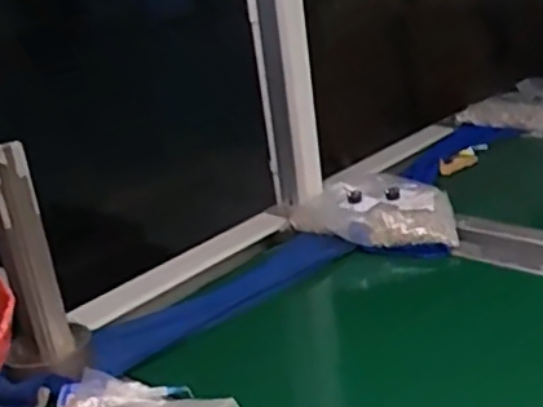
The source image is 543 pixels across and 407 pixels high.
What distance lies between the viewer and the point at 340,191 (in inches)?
41.65

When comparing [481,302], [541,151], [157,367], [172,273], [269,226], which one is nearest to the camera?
[157,367]

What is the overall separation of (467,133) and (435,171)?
0.641 ft

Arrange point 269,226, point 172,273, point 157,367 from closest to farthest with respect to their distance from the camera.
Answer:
1. point 157,367
2. point 172,273
3. point 269,226

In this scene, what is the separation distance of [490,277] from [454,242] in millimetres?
72

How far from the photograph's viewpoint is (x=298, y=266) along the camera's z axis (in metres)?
0.950

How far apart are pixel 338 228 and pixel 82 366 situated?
0.403 meters

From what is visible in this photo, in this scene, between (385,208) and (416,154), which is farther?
(416,154)

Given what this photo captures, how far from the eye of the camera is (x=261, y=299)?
0.883 meters

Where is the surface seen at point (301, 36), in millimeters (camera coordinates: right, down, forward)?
(49, -260, 1130)

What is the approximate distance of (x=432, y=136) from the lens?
1407mm

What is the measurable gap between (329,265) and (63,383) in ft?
1.159

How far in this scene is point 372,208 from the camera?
101.3 centimetres

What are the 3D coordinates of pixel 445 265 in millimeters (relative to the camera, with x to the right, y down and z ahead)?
(228, 81, 924)

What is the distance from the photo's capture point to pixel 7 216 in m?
0.721

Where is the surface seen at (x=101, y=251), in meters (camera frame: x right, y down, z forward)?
(-0.318, 0.091, 1.425)

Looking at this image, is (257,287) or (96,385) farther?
(257,287)

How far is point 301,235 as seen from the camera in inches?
40.84

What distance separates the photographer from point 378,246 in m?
0.955

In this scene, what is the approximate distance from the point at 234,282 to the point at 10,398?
1.010 feet

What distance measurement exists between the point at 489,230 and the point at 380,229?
16.2 centimetres

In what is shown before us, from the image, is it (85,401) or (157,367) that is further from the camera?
(157,367)

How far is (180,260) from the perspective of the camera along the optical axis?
100.9 cm
